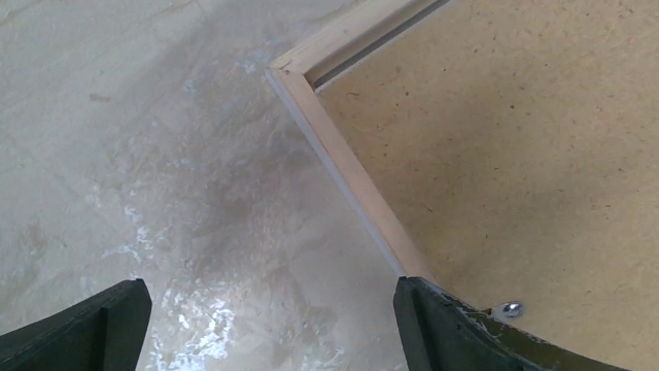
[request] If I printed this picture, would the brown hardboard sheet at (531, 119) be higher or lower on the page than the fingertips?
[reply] The brown hardboard sheet at (531, 119) is higher in the picture.
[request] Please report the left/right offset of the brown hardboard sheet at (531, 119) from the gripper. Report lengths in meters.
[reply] Probably 0.151 m to the right.
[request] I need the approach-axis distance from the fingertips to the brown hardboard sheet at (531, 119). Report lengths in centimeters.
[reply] Still 14.1 cm.
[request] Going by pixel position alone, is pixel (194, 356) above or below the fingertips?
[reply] In the 2D image, pixel (194, 356) is below the fingertips.
